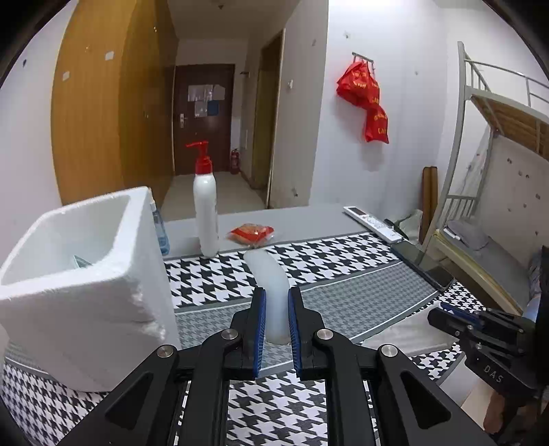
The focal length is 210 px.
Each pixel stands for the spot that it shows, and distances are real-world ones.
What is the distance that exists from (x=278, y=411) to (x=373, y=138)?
5.246ft

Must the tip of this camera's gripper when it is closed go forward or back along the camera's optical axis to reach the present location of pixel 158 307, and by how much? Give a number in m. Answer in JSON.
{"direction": "forward", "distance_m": 0.024}

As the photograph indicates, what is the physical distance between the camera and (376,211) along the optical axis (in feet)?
5.844

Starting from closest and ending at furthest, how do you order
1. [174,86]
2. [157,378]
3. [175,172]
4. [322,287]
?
[157,378], [322,287], [174,86], [175,172]

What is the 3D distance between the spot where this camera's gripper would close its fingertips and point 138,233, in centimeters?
11.1

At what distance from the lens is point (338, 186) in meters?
1.497

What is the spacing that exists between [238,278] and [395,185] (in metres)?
1.891

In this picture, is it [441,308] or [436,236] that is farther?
[436,236]

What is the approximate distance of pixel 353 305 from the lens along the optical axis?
297mm

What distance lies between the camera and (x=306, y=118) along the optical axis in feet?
4.379

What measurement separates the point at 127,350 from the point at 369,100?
1.565m

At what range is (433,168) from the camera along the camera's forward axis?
1.725m

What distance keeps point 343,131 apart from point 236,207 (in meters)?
1.488

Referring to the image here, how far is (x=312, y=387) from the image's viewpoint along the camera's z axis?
0.188 meters

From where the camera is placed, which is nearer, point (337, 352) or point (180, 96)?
point (337, 352)

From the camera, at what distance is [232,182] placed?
10.441 feet

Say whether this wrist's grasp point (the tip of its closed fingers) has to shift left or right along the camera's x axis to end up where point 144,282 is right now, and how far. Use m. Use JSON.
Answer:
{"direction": "left", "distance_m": 0.093}

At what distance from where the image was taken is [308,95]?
1246 mm

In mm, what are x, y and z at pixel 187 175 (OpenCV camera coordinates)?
(-1586, -1129, 3435)

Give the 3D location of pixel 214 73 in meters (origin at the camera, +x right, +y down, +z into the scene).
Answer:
(-1.048, -2.812, 2.676)

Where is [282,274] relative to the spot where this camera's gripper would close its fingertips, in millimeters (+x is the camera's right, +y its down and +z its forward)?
(4, -11, 8)

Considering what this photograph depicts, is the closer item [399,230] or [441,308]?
[441,308]

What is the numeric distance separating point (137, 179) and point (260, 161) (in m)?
1.717

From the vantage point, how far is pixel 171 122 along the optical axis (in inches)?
112.77

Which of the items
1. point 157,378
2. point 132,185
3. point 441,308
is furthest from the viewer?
point 132,185

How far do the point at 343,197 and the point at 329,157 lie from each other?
1.162 feet

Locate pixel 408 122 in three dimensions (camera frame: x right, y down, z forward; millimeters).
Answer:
(1166, -1024, 1390)
